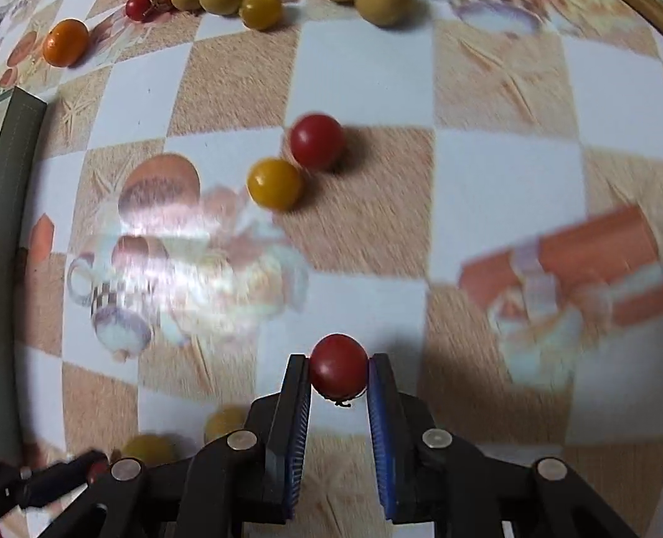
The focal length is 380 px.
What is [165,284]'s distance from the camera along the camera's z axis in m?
0.169

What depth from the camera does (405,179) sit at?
150mm

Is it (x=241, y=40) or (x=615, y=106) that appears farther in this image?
(x=241, y=40)

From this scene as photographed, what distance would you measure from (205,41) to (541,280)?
0.208 metres

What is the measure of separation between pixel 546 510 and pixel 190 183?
182mm

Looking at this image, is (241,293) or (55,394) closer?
(241,293)

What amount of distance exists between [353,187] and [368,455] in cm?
11.0

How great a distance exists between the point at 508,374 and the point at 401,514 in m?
0.088

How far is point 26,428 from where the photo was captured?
0.190 meters

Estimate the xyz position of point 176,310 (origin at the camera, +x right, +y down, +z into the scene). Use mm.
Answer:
(-72, 19, 167)

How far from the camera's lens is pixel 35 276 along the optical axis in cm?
19.5

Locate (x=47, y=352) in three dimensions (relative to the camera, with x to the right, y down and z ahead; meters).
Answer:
(-0.177, 0.052, 0.187)

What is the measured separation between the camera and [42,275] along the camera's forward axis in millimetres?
193

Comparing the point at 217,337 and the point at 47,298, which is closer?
the point at 217,337

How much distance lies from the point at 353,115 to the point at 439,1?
0.082m

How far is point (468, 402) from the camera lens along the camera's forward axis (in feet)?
0.446

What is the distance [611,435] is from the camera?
0.392 feet

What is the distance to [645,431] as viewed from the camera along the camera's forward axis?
0.377 ft

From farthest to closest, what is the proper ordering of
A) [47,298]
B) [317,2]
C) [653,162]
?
[47,298], [317,2], [653,162]

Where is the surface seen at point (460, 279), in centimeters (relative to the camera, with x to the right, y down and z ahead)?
(5.0, 0.4, 14.1)

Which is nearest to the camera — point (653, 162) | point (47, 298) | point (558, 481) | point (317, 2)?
point (558, 481)

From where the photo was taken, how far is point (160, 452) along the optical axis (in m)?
0.147

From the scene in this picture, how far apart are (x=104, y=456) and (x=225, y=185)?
0.517 feet
